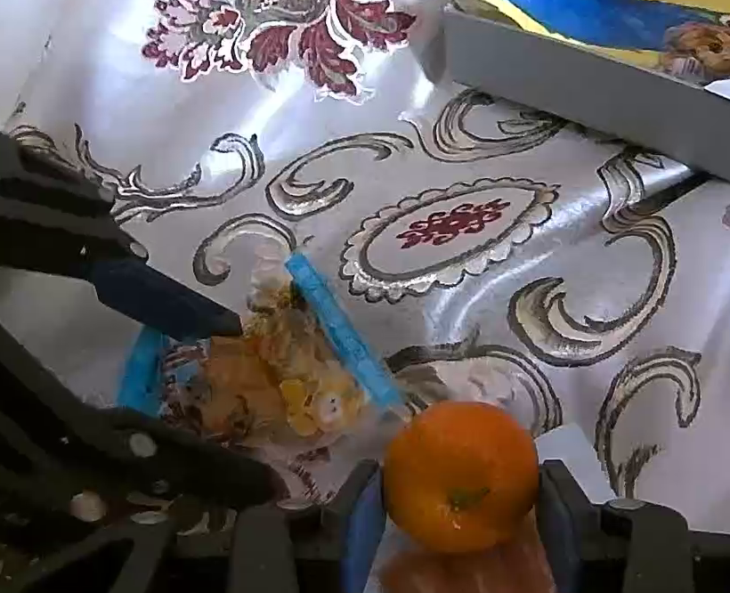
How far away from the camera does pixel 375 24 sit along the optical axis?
31.7 centimetres

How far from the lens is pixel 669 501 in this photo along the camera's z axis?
0.172 metres

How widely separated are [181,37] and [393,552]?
0.266m

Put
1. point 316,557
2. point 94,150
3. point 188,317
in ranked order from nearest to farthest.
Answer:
point 316,557, point 188,317, point 94,150

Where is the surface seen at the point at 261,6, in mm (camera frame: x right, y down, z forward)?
(-58, -150, 322)

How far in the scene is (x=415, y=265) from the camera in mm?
220

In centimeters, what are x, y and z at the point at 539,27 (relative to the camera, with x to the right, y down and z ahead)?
(8.4, -13.5, 30.5)

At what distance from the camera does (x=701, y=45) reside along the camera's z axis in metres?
0.256

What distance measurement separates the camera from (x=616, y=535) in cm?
9.8

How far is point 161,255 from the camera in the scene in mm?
256

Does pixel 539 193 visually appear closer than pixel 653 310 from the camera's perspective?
No

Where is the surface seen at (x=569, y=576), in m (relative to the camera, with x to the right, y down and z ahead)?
(0.032, 0.046, 0.098)

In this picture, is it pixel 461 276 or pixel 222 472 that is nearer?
pixel 222 472

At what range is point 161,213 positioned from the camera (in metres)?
0.266

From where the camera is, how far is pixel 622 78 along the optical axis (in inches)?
9.05

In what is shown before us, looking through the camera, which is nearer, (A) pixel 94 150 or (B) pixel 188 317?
(B) pixel 188 317

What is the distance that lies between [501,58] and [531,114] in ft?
0.102

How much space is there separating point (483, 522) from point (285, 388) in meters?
0.093

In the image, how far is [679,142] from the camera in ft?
0.747

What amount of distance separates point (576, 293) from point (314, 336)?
0.087 metres

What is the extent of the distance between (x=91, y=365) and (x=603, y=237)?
18.6 centimetres

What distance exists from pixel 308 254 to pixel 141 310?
0.064 meters

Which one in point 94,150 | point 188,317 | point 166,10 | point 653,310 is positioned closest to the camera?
point 653,310
